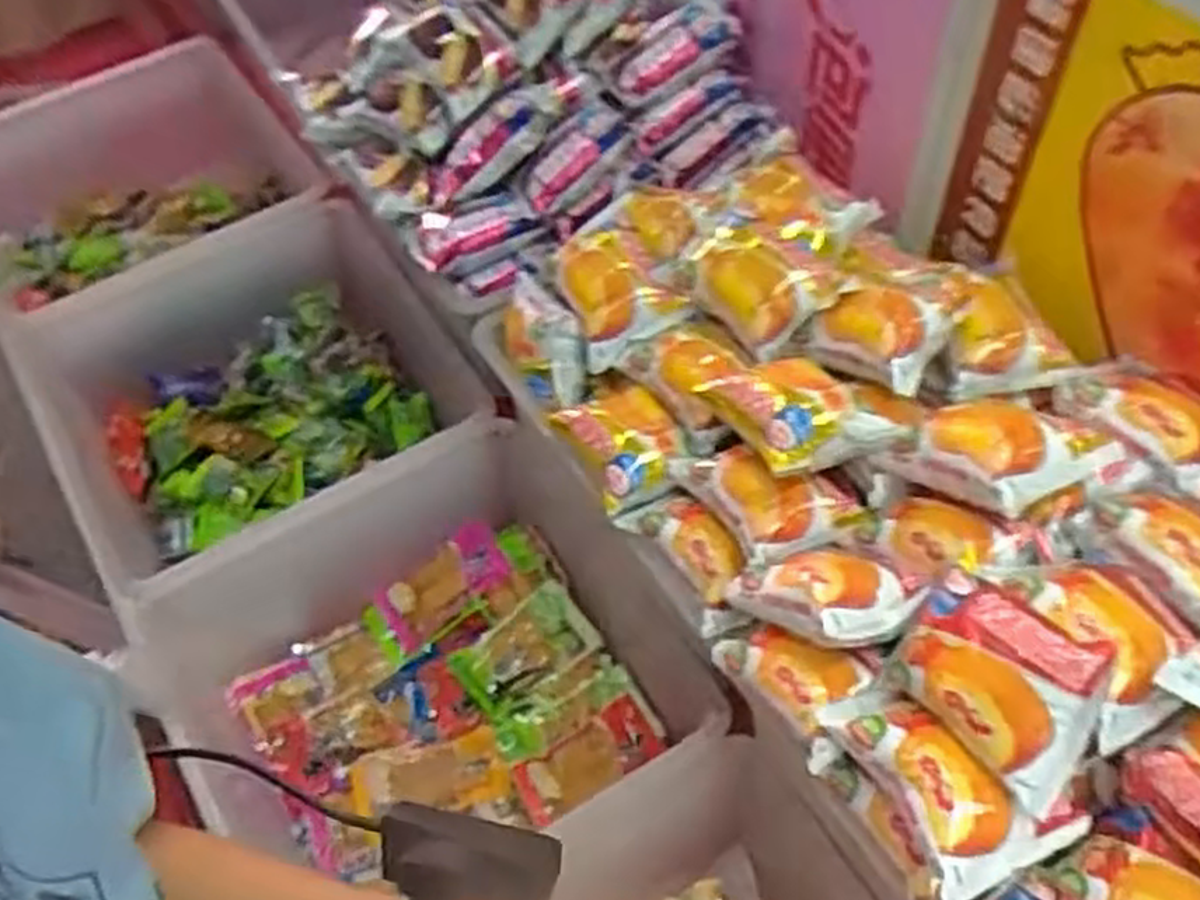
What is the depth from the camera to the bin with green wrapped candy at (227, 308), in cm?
86.0
